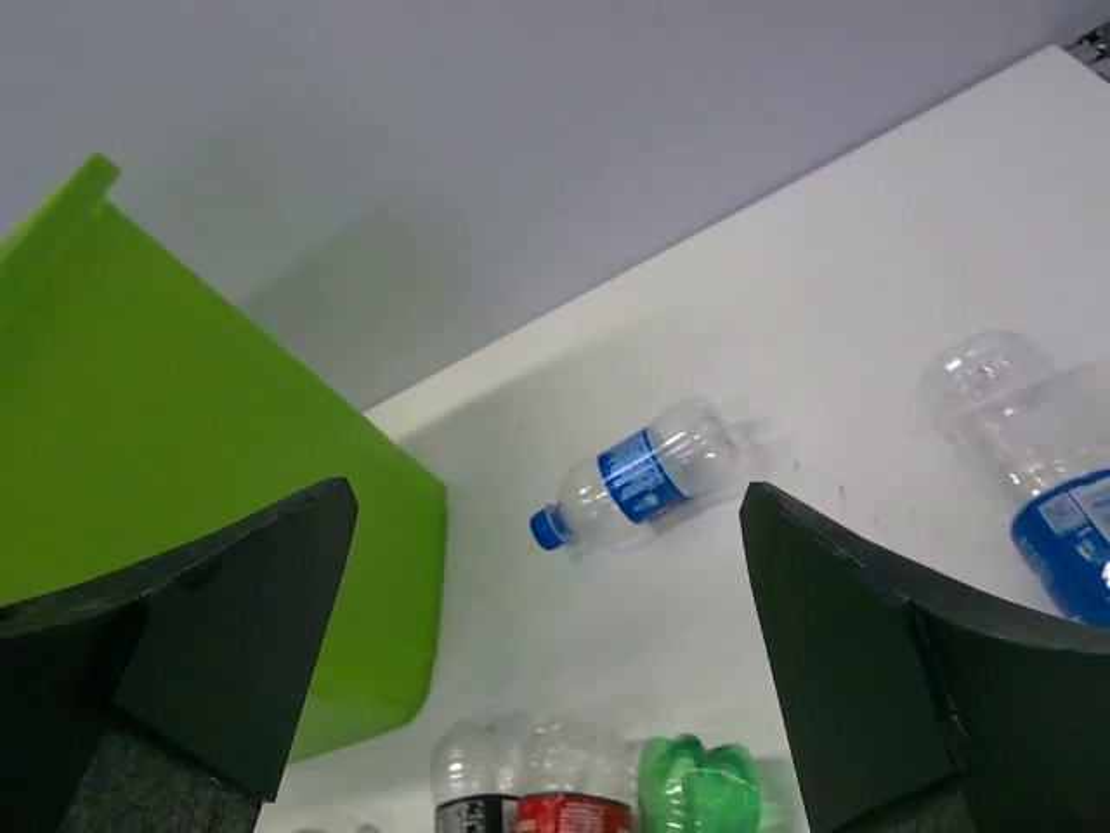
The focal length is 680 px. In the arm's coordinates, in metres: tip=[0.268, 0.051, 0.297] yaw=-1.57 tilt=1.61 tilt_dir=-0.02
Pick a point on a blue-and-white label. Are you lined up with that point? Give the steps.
Blue-and-white label: at (633, 476)
Going straight down, the gripper lands at: (902, 785)
Gap right in the picture ~ -0.098 m
Gap up in the picture ~ 0.185 m
Picture right, in the arm's axes = (cos(yaw), sin(yaw)) = (cos(-1.57), sin(-1.57)) = (0.001, -1.000)
Picture up, in the arm's axes = (-sin(yaw), cos(yaw)) = (1.000, 0.001)
Move = gap right * picture right + gap up * picture up = -0.098 * (0.001, -1.000) + 0.185 * (1.000, 0.001) = (0.185, 0.098) m
Goal = tip + move = (0.268, 0.051) + (0.185, 0.098) = (0.453, 0.149) m
Distance to move = sqrt(0.185**2 + 0.098**2) = 0.209 m
Lined up (within 0.02 m)? 0.209 >= 0.02, so no
